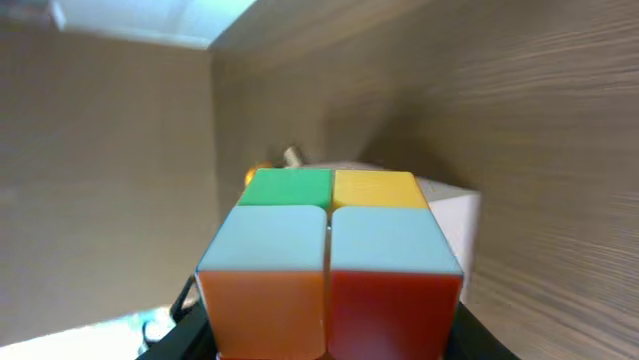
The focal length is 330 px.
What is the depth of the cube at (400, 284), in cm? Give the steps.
Actual span ~ 2.5 cm
Endpoints: (330, 282), (461, 286)
Span in the image = sqrt((461 - 330)**2 + (286 - 282)**2) = 131 px
Depth = focal length * actual span / span in the image = 330 * 2.5 / 131 = 6.3 cm
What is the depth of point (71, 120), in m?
0.816
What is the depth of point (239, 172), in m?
0.859
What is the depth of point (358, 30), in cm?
40.7
